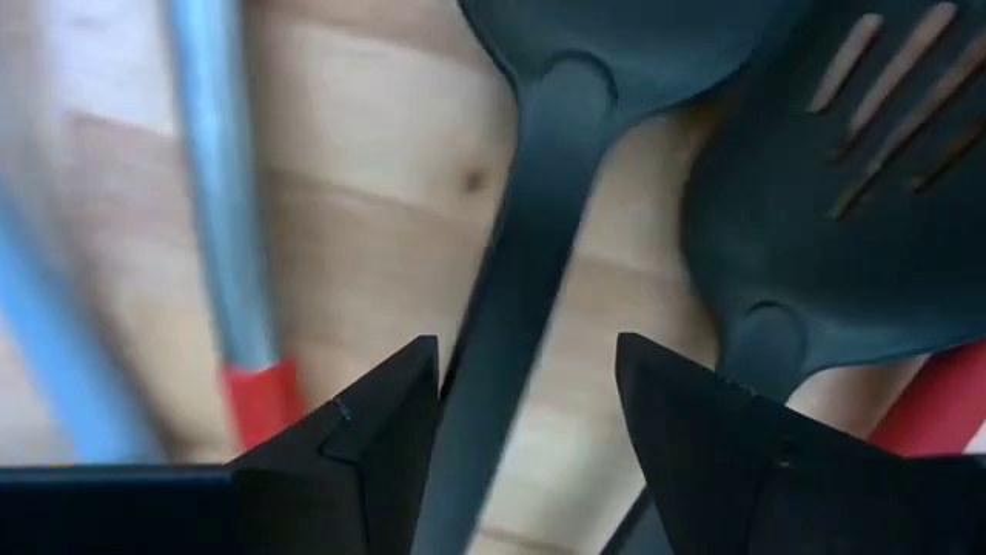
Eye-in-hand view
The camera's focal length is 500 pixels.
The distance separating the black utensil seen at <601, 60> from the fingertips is 6.1 cm.
